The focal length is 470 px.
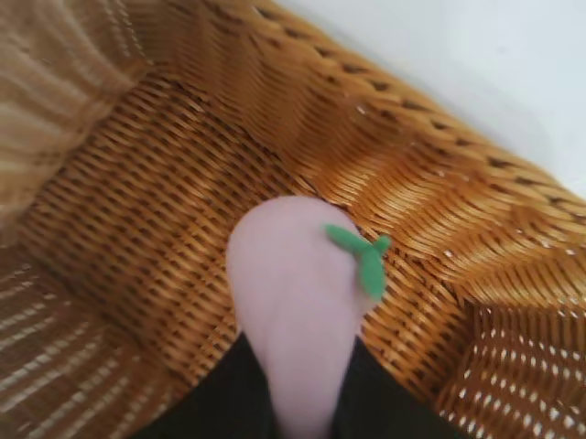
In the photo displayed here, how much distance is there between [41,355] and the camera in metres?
0.094

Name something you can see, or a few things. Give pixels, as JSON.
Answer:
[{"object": "peach", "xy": [293, 303]}, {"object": "basket floor", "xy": [138, 183]}, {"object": "small green leaf", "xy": [362, 257]}]
